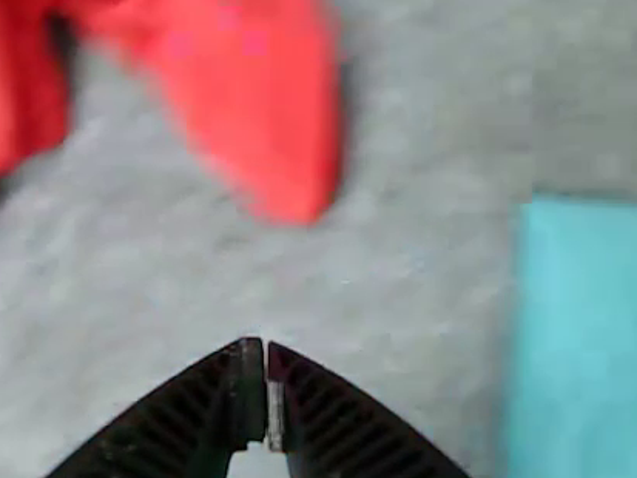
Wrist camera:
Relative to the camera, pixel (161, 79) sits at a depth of 20.6 centimetres.
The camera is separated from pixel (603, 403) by 21.6 centimetres.
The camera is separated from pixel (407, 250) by 22.6 centimetres.
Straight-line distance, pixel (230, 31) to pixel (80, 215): 7.3 centimetres.
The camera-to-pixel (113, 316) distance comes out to 22.6 centimetres.
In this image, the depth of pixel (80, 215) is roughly 21.6 centimetres.
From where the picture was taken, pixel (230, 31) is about 20.2 centimetres away.
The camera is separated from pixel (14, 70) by 19.6 centimetres.
